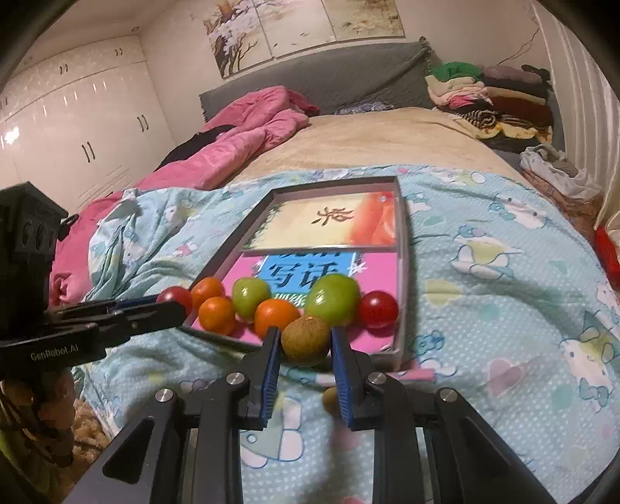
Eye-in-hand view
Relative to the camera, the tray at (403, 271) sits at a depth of 8.0 in.
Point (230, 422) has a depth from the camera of 2.2 in.
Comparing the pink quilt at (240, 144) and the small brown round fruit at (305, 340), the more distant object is the pink quilt.
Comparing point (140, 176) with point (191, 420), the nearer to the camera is point (191, 420).
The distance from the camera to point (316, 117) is 62.8 in.
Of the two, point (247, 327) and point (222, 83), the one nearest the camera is point (247, 327).
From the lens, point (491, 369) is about 4.4 in away.
